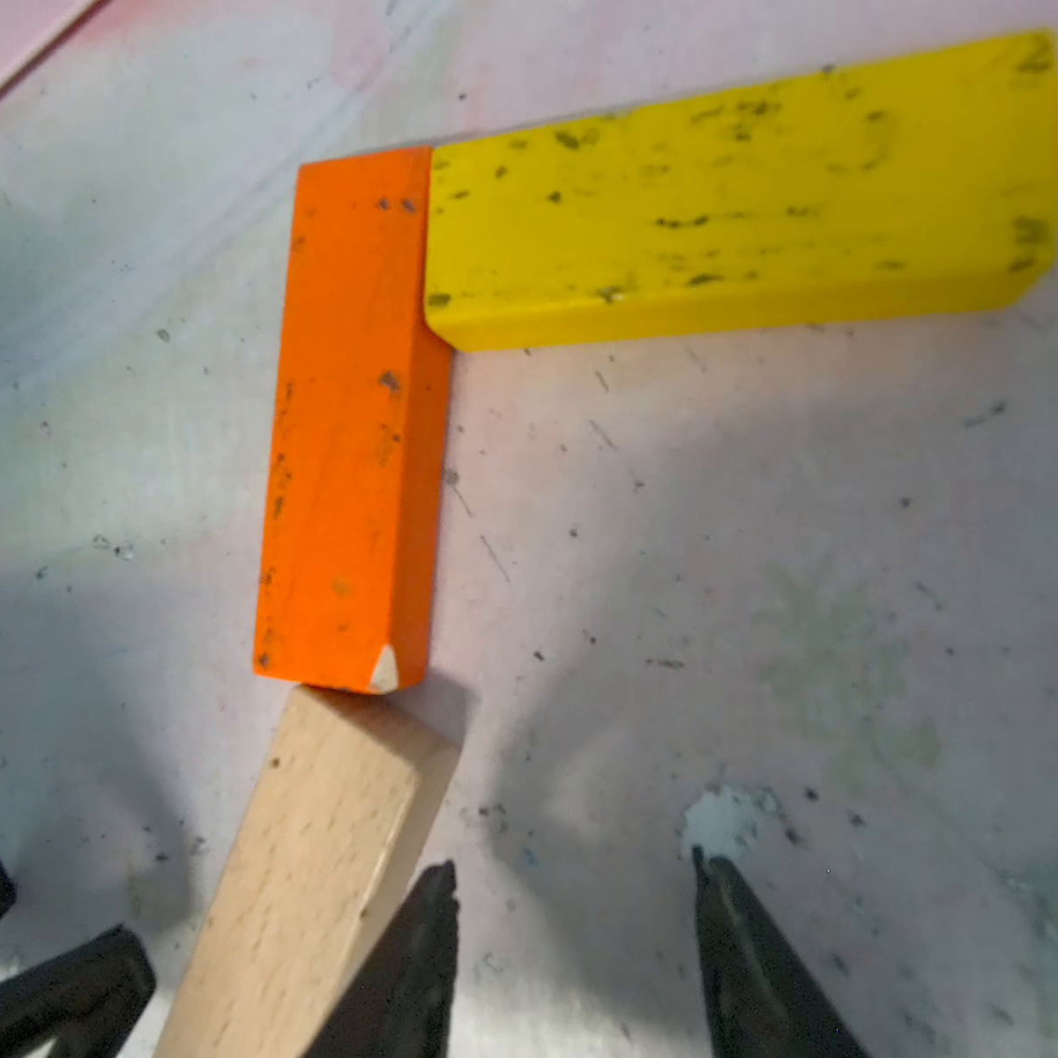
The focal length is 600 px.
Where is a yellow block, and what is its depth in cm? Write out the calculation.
Pixel: (857, 192)
Edges: (426, 272), (1057, 162)
Apparent size = √((1057 - 426)² + (272 - 162)²) = 641 px
Physical size ≈ 8.8 cm
Distance = focal length · physical size / apparent size = 600 · 8.8 / 641 = 8.2 cm
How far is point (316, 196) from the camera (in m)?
0.107
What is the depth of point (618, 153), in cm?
9.1
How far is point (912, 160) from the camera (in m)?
0.079
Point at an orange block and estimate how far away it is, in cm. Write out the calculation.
Pixel: (363, 361)
Edges: (275, 410), (445, 424)
Apparent size = √((445 - 275)² + (424 - 410)²) = 171 px
Physical size ≈ 3.1 cm
Distance = focal length · physical size / apparent size = 600 · 3.1 / 171 = 10.9 cm
